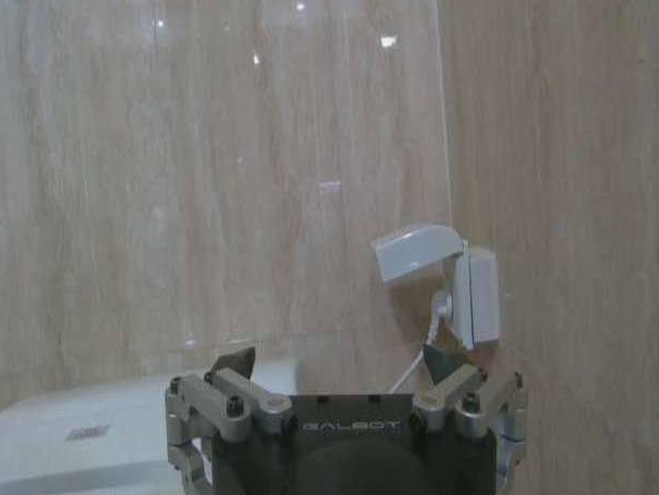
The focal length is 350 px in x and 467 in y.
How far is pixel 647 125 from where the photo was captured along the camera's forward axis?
0.788 feet

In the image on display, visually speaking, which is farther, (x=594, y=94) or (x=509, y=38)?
(x=509, y=38)

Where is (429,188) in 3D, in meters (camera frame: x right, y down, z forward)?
(0.173, -0.077, 0.611)

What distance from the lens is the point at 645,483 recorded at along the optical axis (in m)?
0.27

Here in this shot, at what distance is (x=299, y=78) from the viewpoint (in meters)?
0.62

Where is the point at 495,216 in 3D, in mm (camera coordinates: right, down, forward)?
(221, -31, 469)

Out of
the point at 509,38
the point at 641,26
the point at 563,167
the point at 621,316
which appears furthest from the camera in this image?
the point at 509,38

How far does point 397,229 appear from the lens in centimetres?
61.2

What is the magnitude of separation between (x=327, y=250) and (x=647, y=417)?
0.44m

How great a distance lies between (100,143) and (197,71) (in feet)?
0.65

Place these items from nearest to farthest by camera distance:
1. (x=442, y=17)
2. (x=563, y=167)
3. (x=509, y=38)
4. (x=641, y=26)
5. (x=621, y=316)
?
1. (x=641, y=26)
2. (x=621, y=316)
3. (x=563, y=167)
4. (x=509, y=38)
5. (x=442, y=17)

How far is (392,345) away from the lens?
0.61 metres

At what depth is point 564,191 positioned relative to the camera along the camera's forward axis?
0.33m

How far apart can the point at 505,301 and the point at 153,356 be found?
57.4cm

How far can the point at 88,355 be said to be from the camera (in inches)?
24.26

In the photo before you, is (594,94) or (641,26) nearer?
(641,26)

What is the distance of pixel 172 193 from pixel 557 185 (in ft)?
1.87

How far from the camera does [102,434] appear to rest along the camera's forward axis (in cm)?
35.6

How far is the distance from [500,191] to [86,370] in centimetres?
71.0

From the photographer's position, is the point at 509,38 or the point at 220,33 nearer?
the point at 509,38

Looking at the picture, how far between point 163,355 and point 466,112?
23.31 inches

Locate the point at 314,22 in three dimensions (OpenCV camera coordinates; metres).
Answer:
(-0.027, -0.298, 0.618)

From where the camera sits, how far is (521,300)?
0.42 metres
